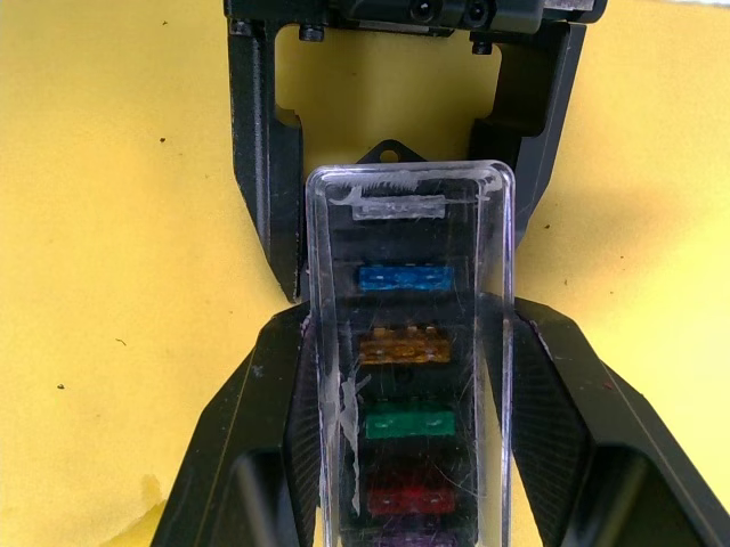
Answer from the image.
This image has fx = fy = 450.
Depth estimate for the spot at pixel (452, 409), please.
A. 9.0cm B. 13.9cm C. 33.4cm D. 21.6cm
A
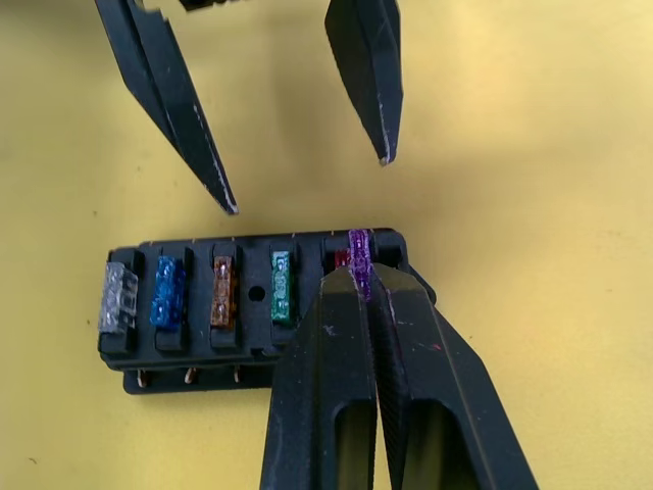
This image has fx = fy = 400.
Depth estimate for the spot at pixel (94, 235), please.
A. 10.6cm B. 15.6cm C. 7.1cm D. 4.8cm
B
